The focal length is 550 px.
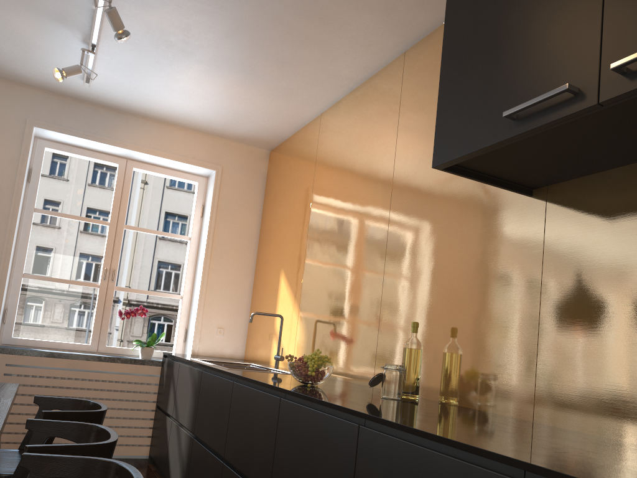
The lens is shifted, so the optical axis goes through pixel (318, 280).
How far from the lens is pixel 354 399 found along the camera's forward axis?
2079 mm

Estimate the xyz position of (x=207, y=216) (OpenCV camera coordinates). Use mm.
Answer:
(-974, -556, 4824)

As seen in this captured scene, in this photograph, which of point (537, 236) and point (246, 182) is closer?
point (537, 236)

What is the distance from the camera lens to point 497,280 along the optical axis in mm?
2219

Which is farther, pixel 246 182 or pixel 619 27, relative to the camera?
pixel 246 182

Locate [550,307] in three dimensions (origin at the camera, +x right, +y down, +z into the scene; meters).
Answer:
(0.83, 0.10, 1.97)

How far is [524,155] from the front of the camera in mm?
1795

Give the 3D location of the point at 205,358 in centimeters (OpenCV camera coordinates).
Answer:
(-87, 60, 424)

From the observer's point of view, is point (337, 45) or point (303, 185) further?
point (303, 185)

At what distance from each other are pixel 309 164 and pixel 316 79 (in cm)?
72

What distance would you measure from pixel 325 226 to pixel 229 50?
1.25 m

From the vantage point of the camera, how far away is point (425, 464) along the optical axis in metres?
1.37

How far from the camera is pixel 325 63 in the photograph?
3.38 metres

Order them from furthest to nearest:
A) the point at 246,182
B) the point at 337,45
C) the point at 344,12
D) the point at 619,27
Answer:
the point at 246,182 > the point at 337,45 > the point at 344,12 > the point at 619,27

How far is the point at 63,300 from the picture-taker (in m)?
50.3

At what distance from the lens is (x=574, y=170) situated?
1.88m

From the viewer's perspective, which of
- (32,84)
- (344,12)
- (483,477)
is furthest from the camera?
(32,84)

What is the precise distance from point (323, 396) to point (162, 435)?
2430 millimetres

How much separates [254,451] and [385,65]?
2.34 meters

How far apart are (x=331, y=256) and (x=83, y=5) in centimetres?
202

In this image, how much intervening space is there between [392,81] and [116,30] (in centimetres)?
153

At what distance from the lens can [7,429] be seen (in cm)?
400

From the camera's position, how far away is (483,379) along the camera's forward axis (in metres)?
2.21
